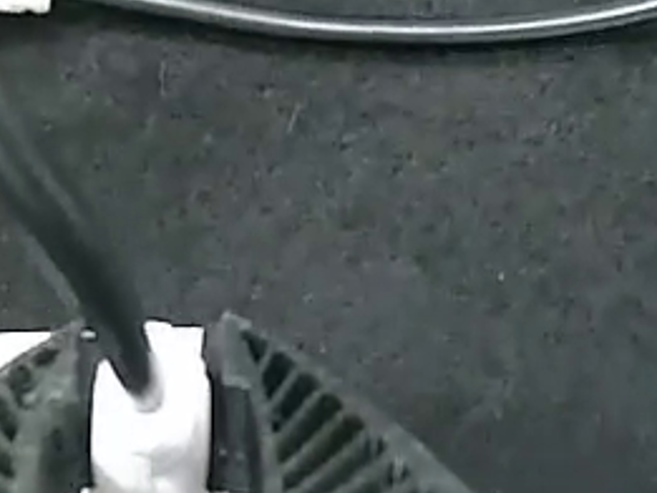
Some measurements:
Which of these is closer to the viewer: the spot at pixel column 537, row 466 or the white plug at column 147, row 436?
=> the white plug at column 147, row 436
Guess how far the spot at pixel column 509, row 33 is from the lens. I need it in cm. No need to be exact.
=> 17cm
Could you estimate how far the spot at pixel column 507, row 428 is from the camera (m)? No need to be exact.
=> 0.16m
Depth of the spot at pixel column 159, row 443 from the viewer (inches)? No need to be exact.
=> 5in
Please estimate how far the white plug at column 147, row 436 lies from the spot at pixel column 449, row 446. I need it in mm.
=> 55mm
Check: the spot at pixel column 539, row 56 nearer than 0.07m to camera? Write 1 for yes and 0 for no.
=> 0
